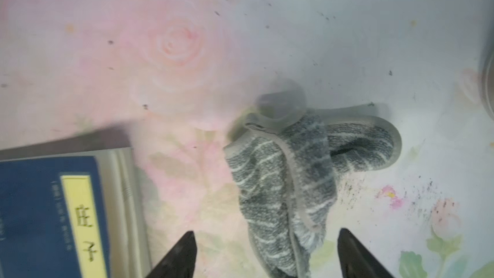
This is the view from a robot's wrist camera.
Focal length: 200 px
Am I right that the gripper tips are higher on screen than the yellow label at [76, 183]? No.
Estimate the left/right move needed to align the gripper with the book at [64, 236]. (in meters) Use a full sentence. Measured left/right from the fingertips, the book at [64, 236] sits 0.166 m left.
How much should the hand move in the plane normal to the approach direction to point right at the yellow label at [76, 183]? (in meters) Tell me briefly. It's 0.149 m left and 0.020 m down.
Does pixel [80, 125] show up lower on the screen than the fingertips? No.
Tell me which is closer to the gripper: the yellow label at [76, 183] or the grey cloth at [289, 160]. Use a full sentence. Out of the yellow label at [76, 183] and the grey cloth at [289, 160], the TCP is closer to the grey cloth.
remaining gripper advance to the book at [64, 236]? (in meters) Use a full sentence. The gripper's remaining advance to be level with the book at [64, 236] is 0.042 m.
